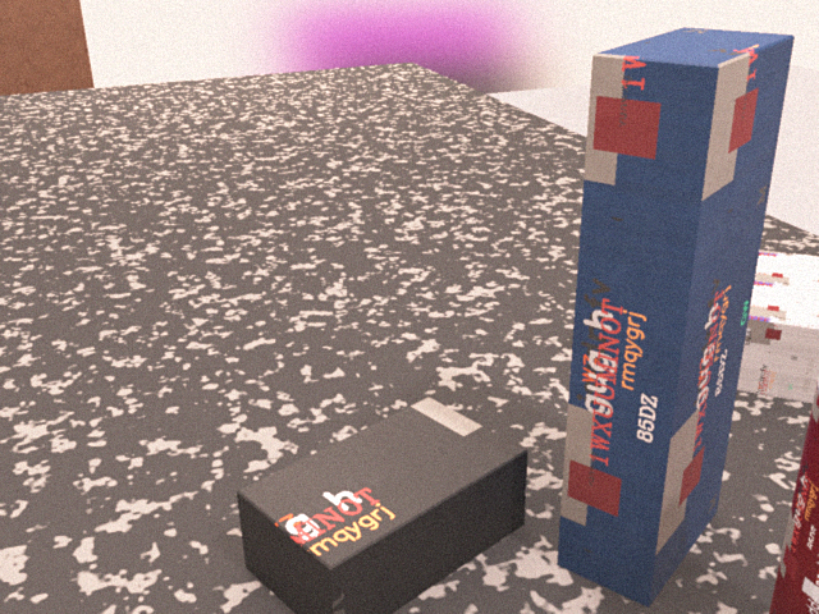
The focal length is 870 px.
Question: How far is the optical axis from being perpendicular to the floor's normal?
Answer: 25 deg

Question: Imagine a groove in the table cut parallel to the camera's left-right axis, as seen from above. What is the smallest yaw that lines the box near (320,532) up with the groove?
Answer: 42 deg

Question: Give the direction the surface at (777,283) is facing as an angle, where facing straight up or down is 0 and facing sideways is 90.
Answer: 0 deg

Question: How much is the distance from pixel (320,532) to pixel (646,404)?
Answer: 0.14 m

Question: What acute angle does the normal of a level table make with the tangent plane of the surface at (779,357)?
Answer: 0 deg

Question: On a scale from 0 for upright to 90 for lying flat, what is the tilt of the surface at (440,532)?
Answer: 0 deg

